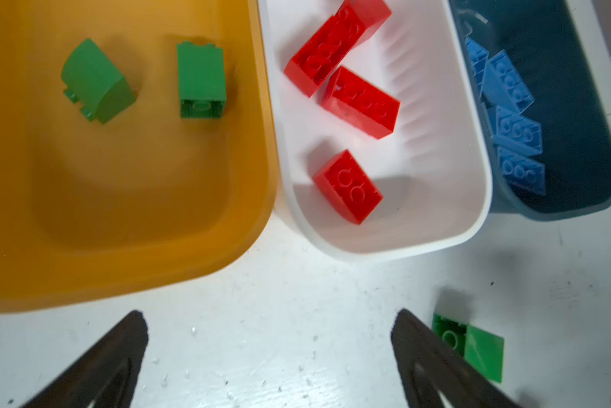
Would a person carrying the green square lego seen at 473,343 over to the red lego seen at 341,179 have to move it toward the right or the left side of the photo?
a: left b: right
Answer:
a
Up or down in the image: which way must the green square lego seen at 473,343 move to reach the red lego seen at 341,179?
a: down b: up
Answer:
b
